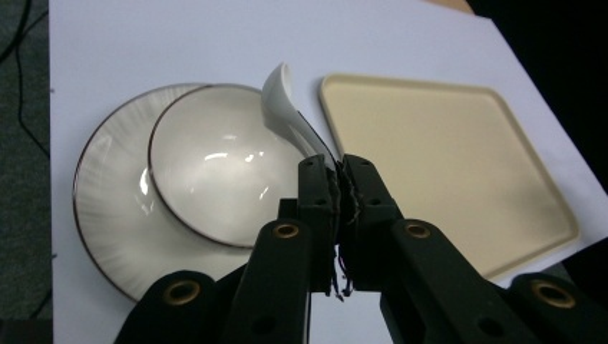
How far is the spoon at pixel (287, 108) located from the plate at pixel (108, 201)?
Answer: 14.4 centimetres
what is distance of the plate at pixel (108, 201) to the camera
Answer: 19.7 centimetres
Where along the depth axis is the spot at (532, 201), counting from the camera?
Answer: 44.4 centimetres
